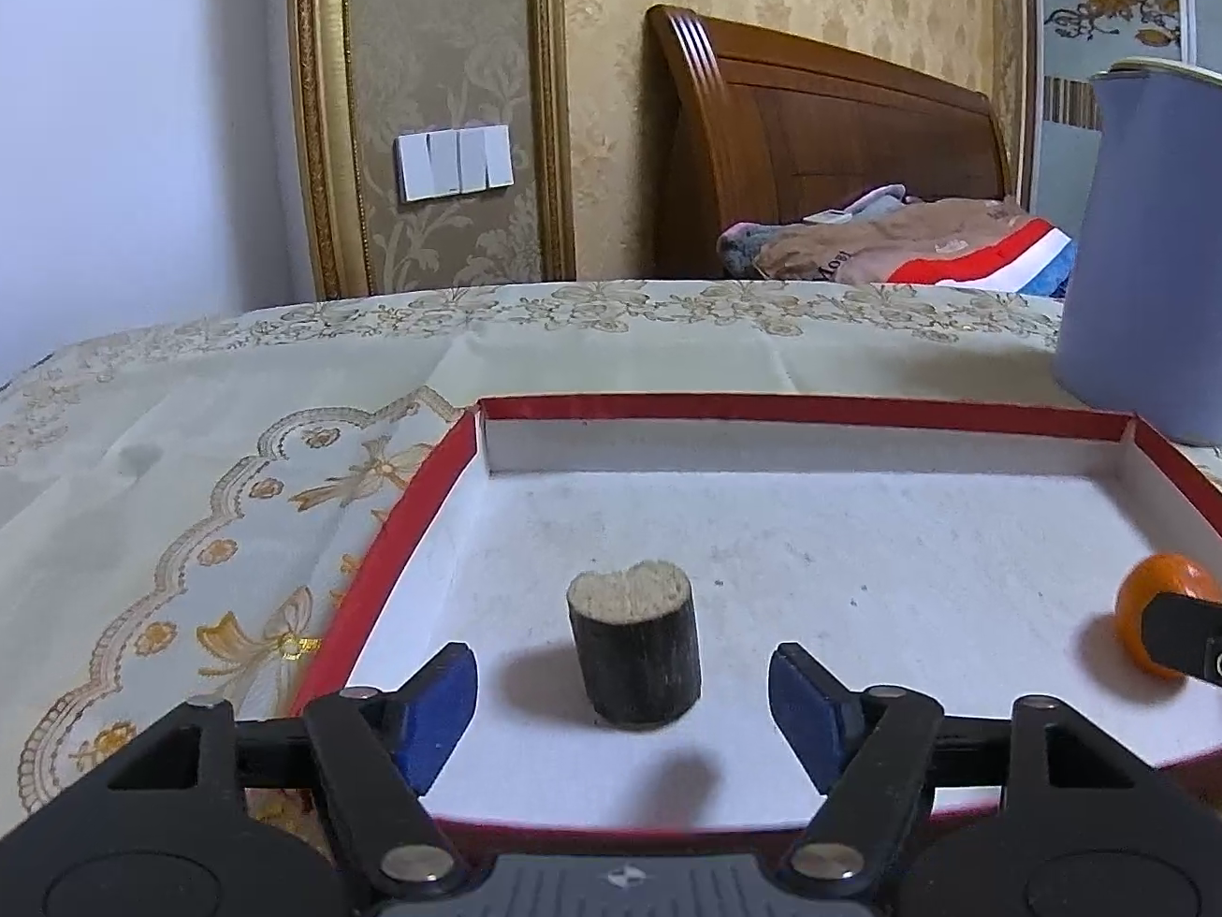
### Which of these is closer to the viewer: the dark cylinder at (632,619) or the wooden headboard at (789,125)?
(1) the dark cylinder
(2) the wooden headboard
(1) the dark cylinder

### Looking at the dark cylinder at (632,619), how wide is it?
(1) 0.02 m
(2) 0.03 m
(3) 0.11 m
(4) 0.06 m
(2) 0.03 m

